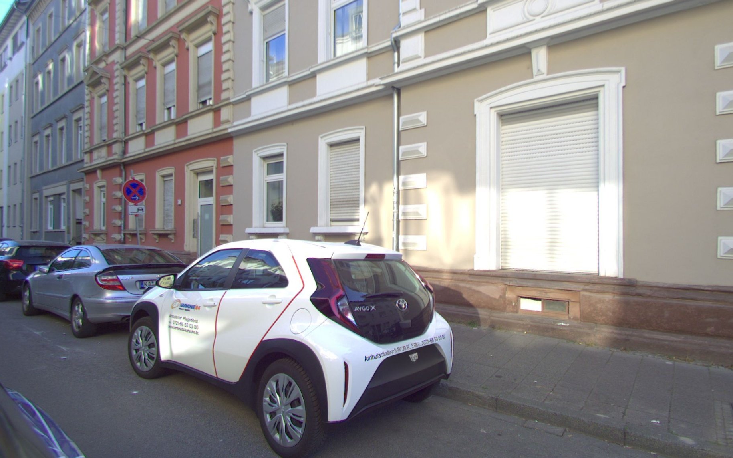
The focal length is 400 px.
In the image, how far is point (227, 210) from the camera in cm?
1106

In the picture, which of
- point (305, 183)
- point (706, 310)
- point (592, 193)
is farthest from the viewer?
point (305, 183)

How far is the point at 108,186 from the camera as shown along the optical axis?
1598 centimetres

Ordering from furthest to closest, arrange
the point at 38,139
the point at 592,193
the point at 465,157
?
the point at 38,139 → the point at 465,157 → the point at 592,193

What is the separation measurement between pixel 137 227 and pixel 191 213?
13.8 ft

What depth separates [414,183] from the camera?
701cm

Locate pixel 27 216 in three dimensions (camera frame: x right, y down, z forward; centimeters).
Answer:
(-2094, -76, 2426)

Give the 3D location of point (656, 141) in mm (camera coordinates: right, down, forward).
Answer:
(3568, -1045, 4960)

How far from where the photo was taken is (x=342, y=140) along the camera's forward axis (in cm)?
847

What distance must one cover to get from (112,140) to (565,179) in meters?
16.2

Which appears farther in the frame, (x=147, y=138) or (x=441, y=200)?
(x=147, y=138)

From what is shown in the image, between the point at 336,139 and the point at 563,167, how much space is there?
4.57 m

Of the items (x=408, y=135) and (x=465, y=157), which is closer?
(x=465, y=157)

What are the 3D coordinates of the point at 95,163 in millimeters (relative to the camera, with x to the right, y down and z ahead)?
(-11412, -2664, 16561)

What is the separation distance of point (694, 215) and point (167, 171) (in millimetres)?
13677

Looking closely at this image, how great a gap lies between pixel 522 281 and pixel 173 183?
1136cm

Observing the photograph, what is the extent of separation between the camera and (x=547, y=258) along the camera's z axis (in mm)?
5968

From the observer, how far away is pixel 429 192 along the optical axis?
6906mm

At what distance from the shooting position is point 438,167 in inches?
267

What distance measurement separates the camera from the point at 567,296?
5.52 metres

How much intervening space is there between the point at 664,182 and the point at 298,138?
7.02m

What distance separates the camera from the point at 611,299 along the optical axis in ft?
16.8

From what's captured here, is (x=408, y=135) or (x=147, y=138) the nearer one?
(x=408, y=135)
